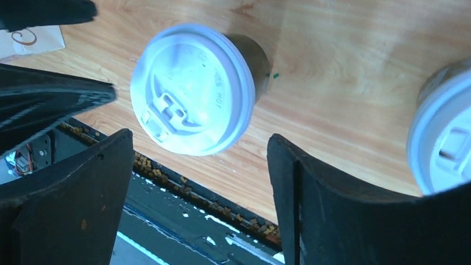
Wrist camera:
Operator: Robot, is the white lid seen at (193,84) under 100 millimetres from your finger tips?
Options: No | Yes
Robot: Yes
